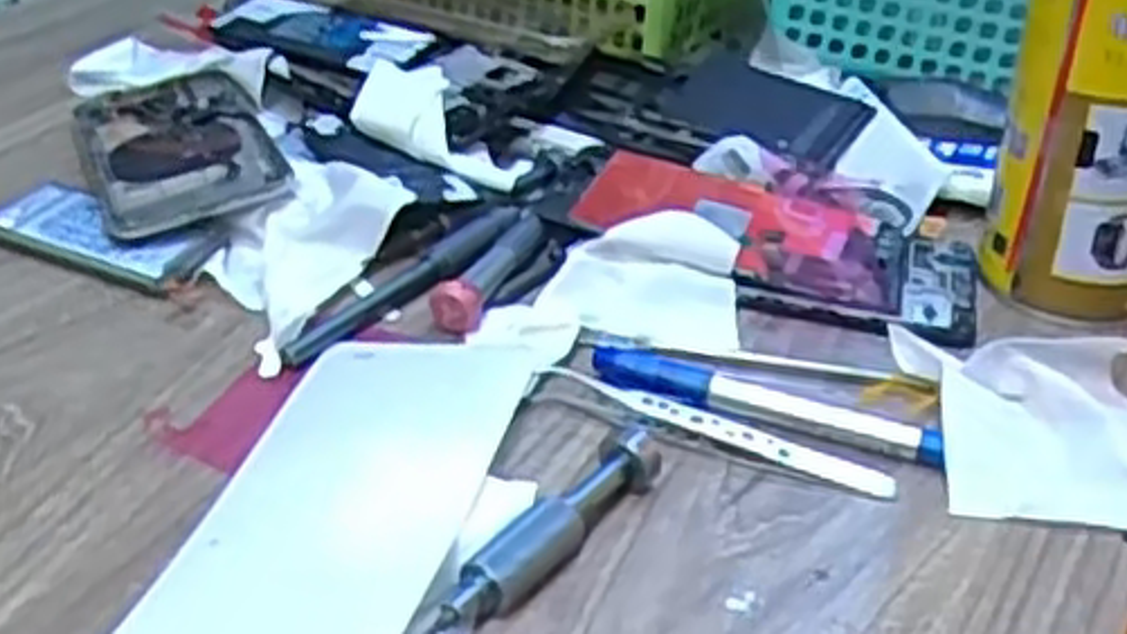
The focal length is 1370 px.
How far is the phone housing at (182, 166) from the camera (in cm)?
57.3
